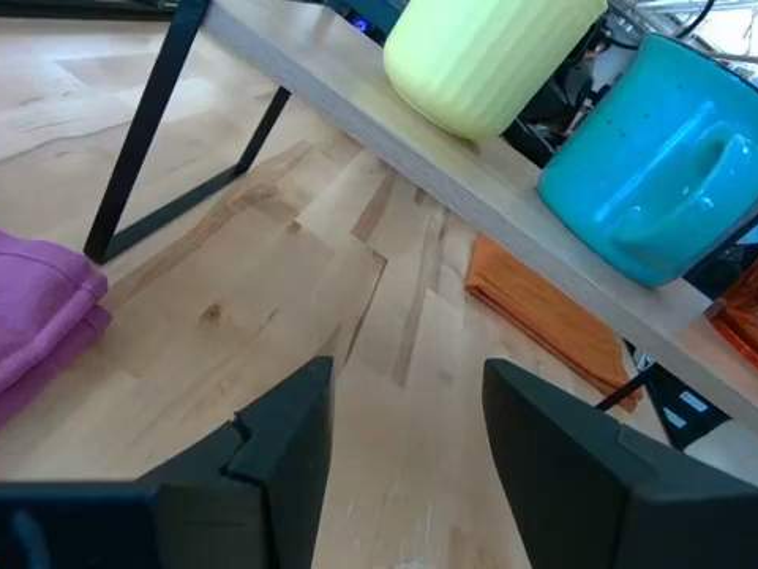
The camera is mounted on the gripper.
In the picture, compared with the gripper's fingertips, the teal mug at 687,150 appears higher.
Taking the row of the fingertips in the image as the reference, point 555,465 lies below it.
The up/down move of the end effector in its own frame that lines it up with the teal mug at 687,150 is 3.2 centimeters up.
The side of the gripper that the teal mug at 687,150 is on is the right.
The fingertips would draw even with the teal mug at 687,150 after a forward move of 18.9 centimeters.
